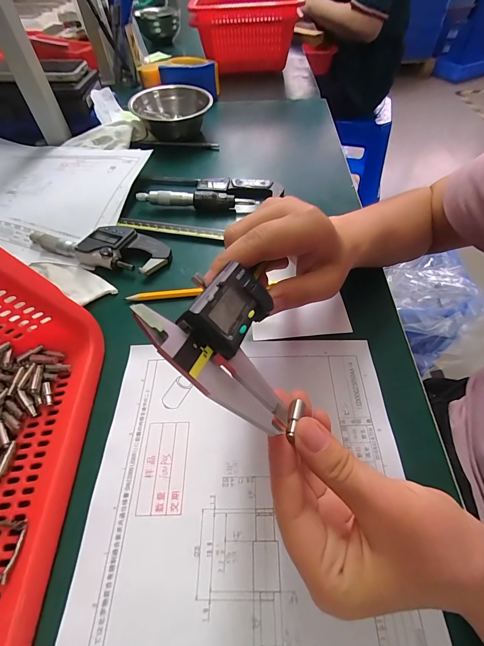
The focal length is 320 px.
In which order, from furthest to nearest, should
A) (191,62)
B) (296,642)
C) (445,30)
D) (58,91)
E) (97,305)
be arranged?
1. (445,30)
2. (191,62)
3. (58,91)
4. (97,305)
5. (296,642)

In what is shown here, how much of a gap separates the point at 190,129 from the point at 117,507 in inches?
19.74

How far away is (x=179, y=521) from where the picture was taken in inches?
8.40

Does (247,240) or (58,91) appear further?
(58,91)

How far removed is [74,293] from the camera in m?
0.321

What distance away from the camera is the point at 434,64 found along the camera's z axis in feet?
6.442

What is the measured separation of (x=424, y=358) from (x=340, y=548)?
56.4cm

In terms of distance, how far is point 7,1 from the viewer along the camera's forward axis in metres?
0.353

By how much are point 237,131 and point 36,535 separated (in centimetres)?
66.0

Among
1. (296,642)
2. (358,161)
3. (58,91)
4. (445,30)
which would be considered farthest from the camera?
(445,30)

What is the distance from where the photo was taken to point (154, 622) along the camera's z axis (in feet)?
0.614

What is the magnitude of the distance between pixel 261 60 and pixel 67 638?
2.819 ft

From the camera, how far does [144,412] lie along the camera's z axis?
0.256 meters

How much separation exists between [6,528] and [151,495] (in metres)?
0.087

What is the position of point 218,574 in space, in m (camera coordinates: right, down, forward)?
(-0.014, 0.150, 0.197)

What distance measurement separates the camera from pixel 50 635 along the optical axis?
183mm

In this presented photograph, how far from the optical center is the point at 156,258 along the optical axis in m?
0.338

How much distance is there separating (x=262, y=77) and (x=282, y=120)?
12.4 centimetres

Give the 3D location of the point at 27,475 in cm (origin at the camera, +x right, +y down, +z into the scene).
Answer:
(-14.6, 10.3, 22.3)

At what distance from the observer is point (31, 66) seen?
0.413 m

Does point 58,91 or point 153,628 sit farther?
point 58,91

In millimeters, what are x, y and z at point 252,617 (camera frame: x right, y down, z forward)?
(6, 164, 184)

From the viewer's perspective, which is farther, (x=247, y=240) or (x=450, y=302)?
(x=450, y=302)
